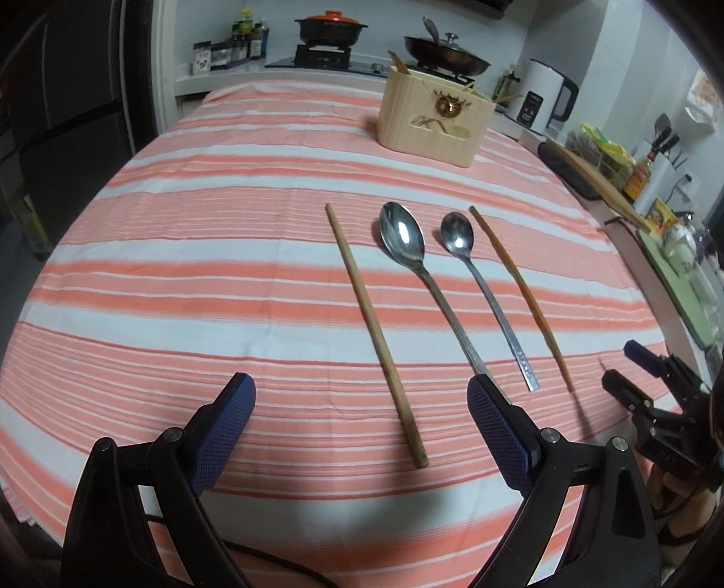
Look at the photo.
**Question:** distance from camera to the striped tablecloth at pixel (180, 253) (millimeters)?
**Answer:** Maybe 198 mm.

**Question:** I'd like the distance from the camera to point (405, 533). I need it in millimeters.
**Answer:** Estimated at 110 mm.

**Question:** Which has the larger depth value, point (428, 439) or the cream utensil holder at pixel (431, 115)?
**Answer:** That would be the cream utensil holder at pixel (431, 115).

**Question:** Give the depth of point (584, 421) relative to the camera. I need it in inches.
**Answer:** 6.4 in.

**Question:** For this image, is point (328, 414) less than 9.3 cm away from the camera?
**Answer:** No.

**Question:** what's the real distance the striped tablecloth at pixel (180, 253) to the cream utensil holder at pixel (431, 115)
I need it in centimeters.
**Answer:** It's about 36.6 cm.

